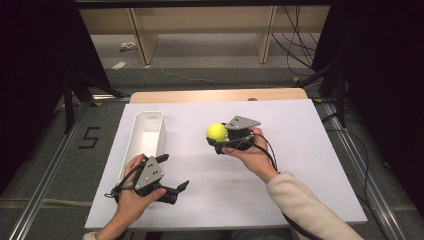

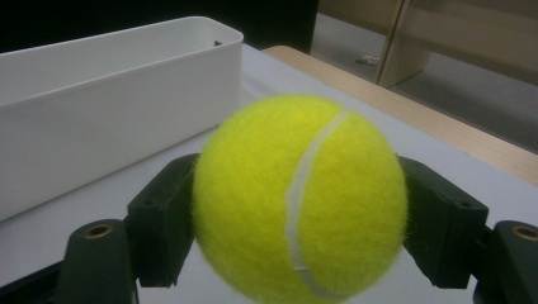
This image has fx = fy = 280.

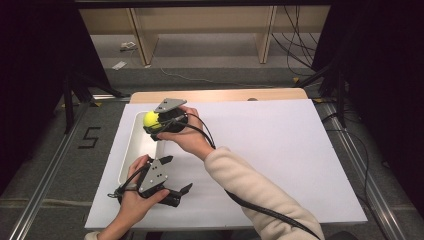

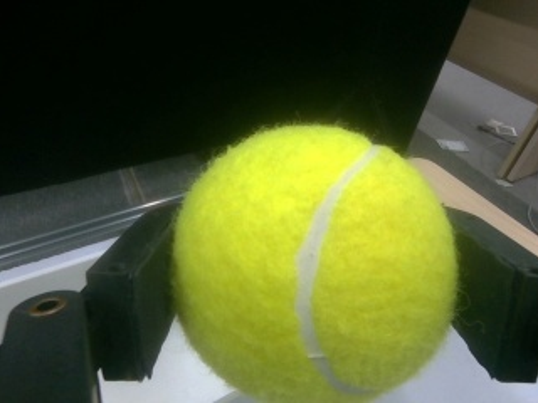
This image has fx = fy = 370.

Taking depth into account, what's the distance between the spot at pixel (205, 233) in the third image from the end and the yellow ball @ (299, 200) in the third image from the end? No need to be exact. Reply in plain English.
I'd say 3 centimeters.
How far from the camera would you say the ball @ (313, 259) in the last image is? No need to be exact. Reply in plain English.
It's about 6 centimeters away.
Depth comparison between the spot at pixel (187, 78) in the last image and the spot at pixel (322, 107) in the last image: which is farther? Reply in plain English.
the spot at pixel (322, 107) in the last image
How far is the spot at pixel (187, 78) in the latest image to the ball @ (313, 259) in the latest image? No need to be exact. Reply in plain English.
Around 114 centimeters.
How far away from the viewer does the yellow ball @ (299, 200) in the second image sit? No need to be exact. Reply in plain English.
Estimated at 6 centimeters.
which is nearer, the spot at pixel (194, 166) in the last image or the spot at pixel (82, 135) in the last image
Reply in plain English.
I'd say the spot at pixel (82, 135) in the last image.
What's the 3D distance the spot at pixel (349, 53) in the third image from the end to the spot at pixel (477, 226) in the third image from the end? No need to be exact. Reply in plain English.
They're about 229 centimeters apart.
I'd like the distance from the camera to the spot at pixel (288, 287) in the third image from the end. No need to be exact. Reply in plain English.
7 centimeters, roughly.
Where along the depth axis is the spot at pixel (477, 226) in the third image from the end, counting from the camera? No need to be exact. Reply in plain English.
Its depth is about 7 centimeters.
